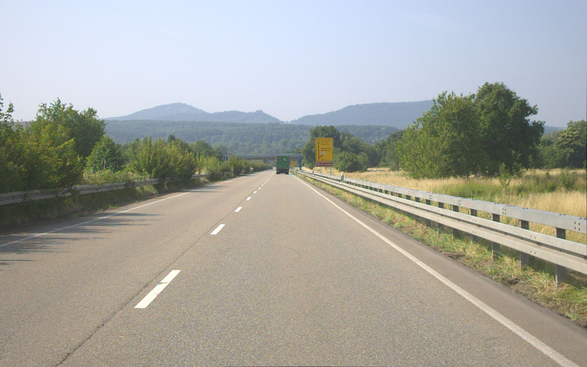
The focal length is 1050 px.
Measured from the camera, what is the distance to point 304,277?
14302 mm

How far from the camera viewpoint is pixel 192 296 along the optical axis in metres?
12.1

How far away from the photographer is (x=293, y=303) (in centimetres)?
1165

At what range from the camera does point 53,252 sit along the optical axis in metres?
17.6

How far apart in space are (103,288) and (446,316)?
4.33 meters

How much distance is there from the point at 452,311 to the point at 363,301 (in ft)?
4.05

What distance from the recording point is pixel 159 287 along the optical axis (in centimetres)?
1286

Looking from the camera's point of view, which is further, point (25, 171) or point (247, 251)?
point (25, 171)

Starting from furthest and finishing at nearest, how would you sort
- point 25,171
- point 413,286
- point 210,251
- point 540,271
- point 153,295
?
1. point 25,171
2. point 210,251
3. point 540,271
4. point 413,286
5. point 153,295

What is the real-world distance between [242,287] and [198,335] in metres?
3.72

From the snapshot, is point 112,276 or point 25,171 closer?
point 112,276

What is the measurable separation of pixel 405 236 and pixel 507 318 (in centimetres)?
1230

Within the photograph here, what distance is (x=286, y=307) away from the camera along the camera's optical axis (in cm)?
1125

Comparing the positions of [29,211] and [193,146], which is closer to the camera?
[29,211]

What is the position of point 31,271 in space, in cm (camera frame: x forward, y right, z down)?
(1464, -363, 127)

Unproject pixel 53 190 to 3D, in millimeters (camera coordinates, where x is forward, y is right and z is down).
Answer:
(29477, -6701, 306)

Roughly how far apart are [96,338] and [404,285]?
5.39m

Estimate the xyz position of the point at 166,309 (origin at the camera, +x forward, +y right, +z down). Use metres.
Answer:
(11.00, -1.31, 1.35)

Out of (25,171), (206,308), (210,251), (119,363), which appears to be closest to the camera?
(119,363)

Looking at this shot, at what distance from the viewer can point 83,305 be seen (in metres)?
11.2

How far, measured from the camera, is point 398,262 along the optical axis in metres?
16.7

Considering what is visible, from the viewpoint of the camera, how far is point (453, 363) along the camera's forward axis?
822 centimetres

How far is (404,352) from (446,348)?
0.41m
